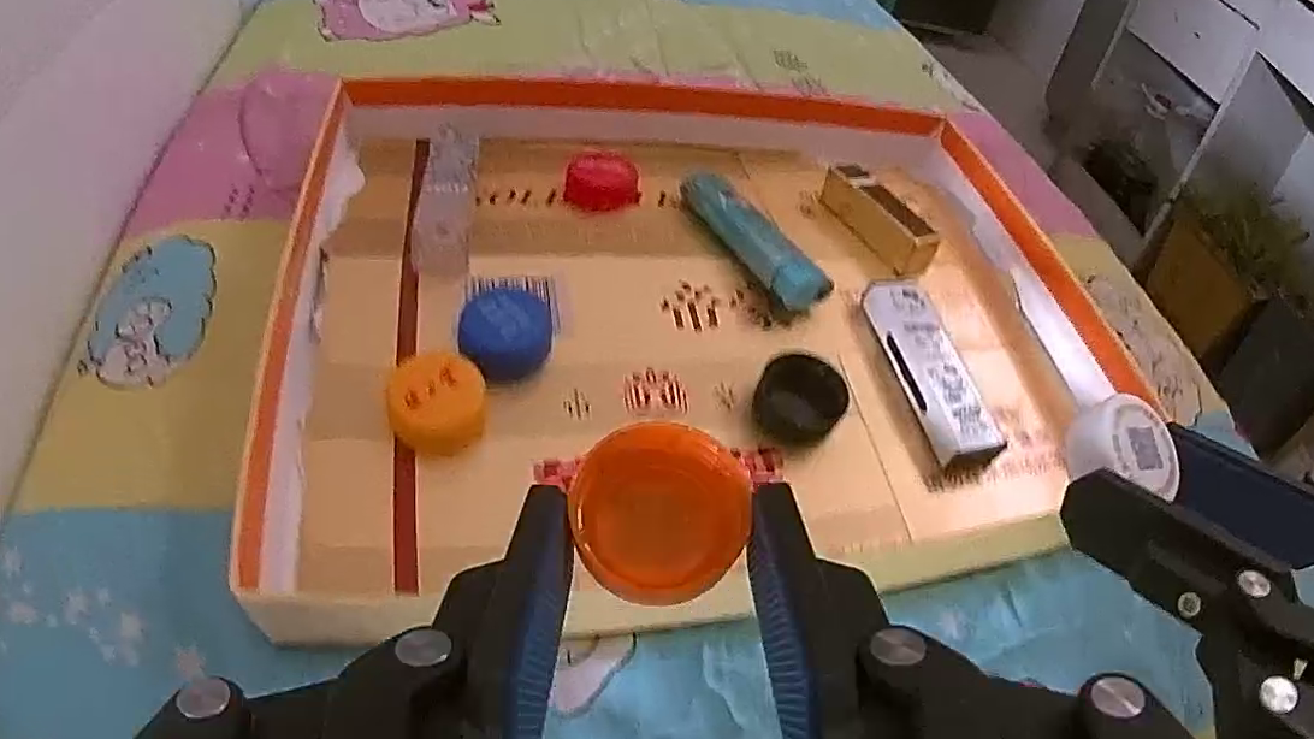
If someone viewed this photo upside down, would the blue cap at (501, 324) look higher than the orange cap at (661, 503) to them? Answer: No.
If an ultrasonic sensor beside the lens pinged both, which echo would return last: the blue cap at (501, 324) or the orange cap at (661, 503)? Answer: The blue cap.
Suppose the yellow cap at (433, 395) gets flicked horizontally so it crosses the whole picture before leaving. Does it go left or right? Answer: Right.
Turning the picture a quarter turn clockwise, is the yellow cap at (433, 395) then above or below the orange cap at (661, 503)? Answer: Above.
Does the orange cap at (661, 503) fail to be nearer the camera than the yellow cap at (433, 395)? Answer: No.
If y increases upward from the bottom of the image, is the y of the blue cap at (501, 324) minus the y of the orange cap at (661, 503) positive or negative? Answer: Positive.
